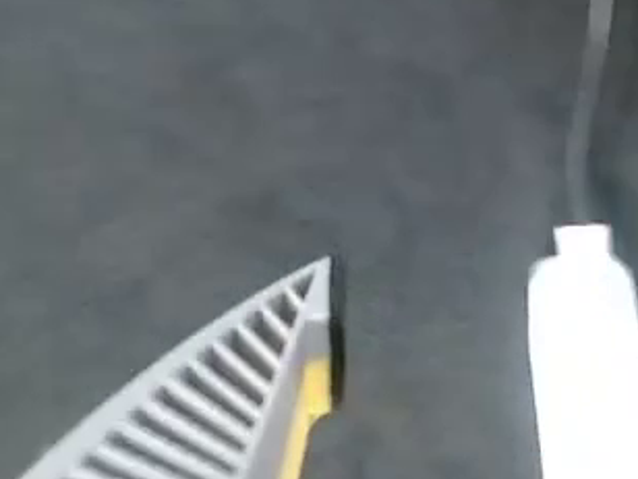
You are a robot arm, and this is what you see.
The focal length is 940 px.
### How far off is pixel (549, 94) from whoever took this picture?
That's 20.9 centimeters.

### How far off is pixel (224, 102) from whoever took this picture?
That's 22.6 centimeters.

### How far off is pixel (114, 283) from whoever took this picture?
That's 24.2 centimeters.

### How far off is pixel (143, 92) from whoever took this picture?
That's 23.0 centimeters.

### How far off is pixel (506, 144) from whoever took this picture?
That's 21.4 centimeters.

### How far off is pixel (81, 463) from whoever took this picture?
That's 9.4 centimeters.

